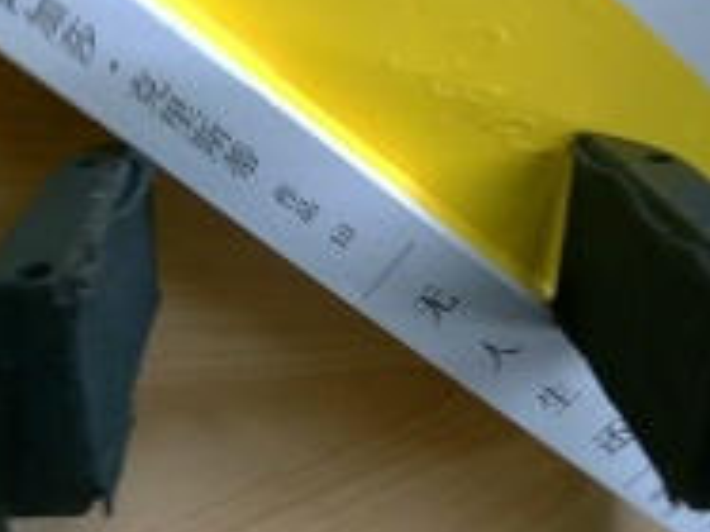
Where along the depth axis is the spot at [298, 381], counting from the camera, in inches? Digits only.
6.4
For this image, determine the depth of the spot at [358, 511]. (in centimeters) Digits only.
16.2
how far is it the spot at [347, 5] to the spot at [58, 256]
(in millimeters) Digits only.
50
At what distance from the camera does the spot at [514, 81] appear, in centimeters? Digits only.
10.8
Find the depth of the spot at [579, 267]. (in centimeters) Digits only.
10.4
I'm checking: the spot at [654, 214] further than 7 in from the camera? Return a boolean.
False
